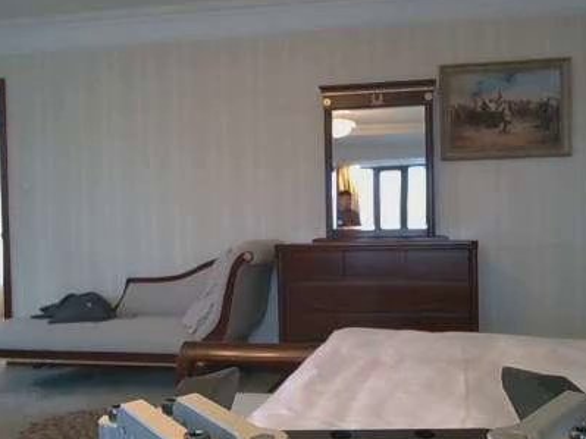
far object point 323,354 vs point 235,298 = point 235,298
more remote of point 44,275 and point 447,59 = point 44,275
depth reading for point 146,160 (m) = 3.90
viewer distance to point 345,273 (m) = 3.18
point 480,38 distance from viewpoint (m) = 3.43
